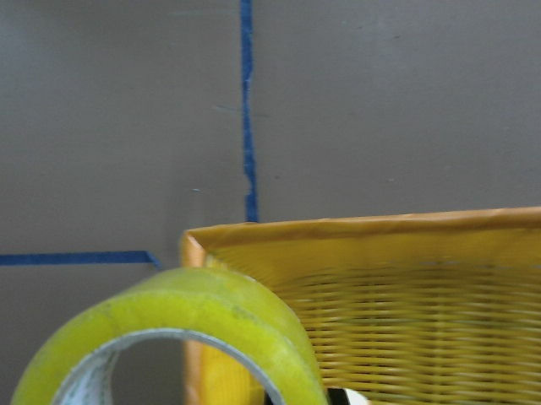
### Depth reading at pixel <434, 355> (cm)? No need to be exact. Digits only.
25

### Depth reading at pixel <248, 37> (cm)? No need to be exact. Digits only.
32

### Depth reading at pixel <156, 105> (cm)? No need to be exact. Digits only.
33

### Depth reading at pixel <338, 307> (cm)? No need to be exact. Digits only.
27

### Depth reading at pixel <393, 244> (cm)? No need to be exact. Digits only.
23

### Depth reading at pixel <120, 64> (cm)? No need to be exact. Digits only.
35

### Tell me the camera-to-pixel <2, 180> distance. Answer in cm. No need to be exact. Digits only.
36

